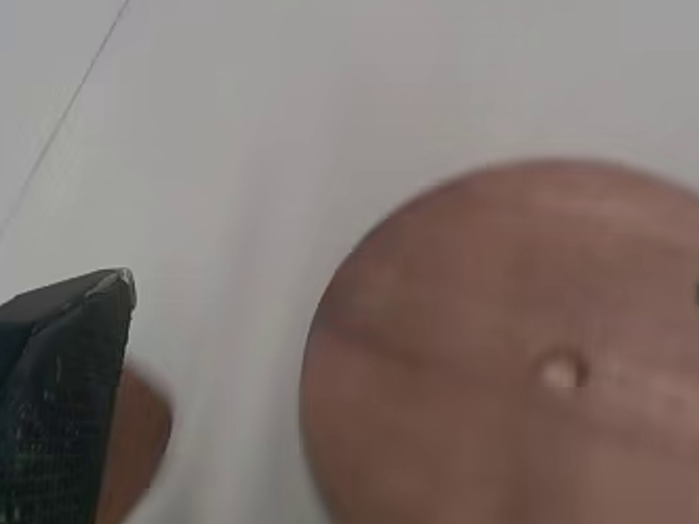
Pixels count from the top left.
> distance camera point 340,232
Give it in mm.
~257mm
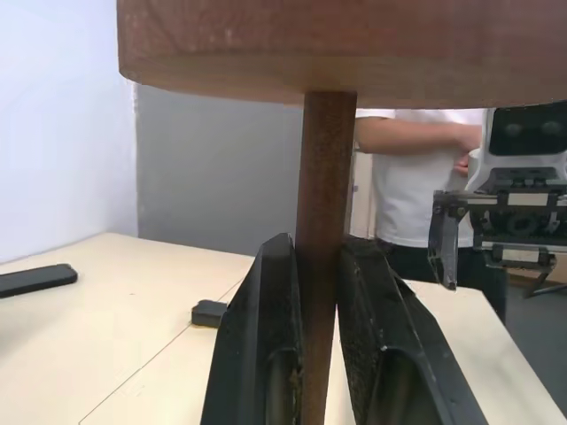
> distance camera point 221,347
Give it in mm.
~61mm
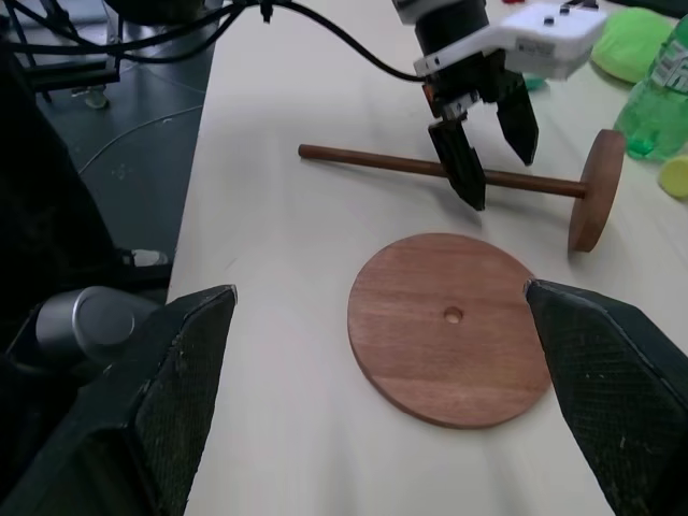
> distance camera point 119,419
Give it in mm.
~55mm
